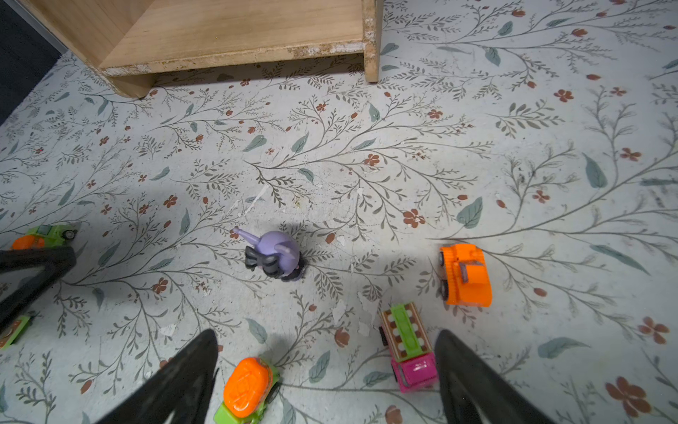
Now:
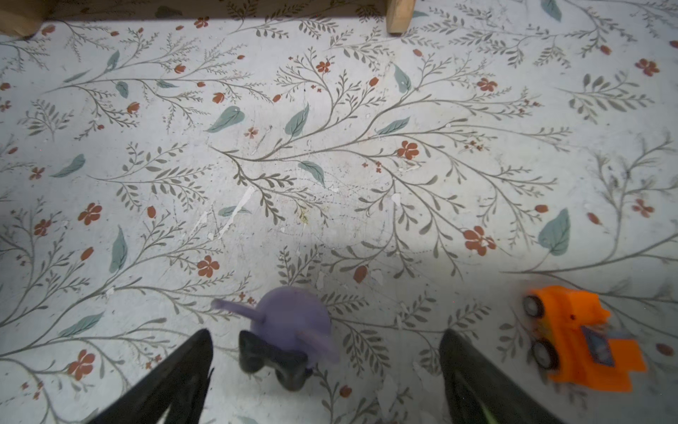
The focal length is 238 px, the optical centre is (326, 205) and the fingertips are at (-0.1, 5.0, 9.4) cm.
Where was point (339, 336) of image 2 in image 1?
[312, 275]
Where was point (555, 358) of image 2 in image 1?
[447, 288]
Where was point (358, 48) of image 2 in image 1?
[346, 94]
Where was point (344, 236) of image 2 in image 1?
[322, 215]
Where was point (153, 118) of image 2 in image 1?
[210, 144]
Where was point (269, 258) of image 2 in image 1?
[273, 227]
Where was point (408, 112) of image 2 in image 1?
[375, 135]
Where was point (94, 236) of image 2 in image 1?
[171, 214]
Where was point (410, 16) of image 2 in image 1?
[376, 71]
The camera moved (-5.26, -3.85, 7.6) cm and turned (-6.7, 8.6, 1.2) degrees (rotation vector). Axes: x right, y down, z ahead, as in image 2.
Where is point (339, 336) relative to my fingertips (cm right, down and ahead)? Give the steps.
Match in image 1: (312, 275)
Lens distortion: small
With the camera's turn undone = (312, 275) rotated by (6.7, -8.6, -1.2) degrees = (278, 247)
Shift in y = 247 − 336 = -89 px
Pixels from centre = 247 − 205 = 42 px
Depth = (focal length × move down − pixels from centre × move ahead) ÷ shift = (238 × (-3.85) − 42 × 7.6) ÷ (-89) = (-916.3 − 319.2) ÷ (-89) = -1235.5 ÷ (-89) = 13.9 cm
Right of the camera ≈ 0.8 cm
Down from the camera ≈ 7.2 cm
From the fingertips = (right, down, depth) − fingertips = (0.8, 7.2, 13.9) − (-0.1, 5.0, 9.4) = (0.9, 2.2, 4.5) cm
If I closed now, would that point be between the fingertips? no
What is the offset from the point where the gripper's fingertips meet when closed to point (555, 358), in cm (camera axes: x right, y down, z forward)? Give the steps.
Match in image 1: (447, 288)
Lens distortion: small
With the camera's turn undone = (447, 288) rotated by (6.7, -8.6, -1.2) degrees = (403, 252)
Shift in x = 403 − 555 = -152 px
Pixels from centre = 403 − 326 = 77 px
Depth = (focal length × move right − pixels from centre × move ahead) ÷ shift = (238 × (-5.26) − 77 × 7.6) ÷ (-152) = (-1251.88 − 585.2) ÷ (-152) = -1837.08 ÷ (-152) = 12.1 cm
Right of the camera ≈ 11.7 cm
Down from the camera ≈ 7.3 cm
From the fingertips = (right, down, depth) − fingertips = (11.7, 7.3, 12.1) − (-0.1, 5.0, 9.4) = (11.8, 2.3, 2.7) cm
If I closed now, would that point be between the fingertips? no
